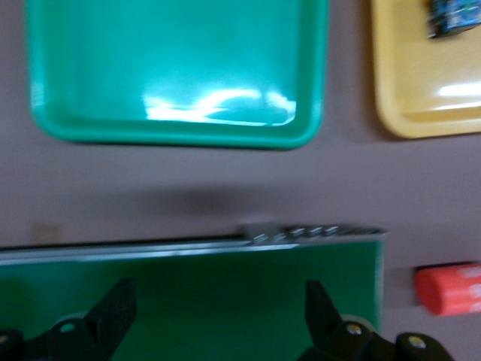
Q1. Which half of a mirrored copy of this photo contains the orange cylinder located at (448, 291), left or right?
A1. left

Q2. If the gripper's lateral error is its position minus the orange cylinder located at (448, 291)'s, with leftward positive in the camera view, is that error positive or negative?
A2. positive

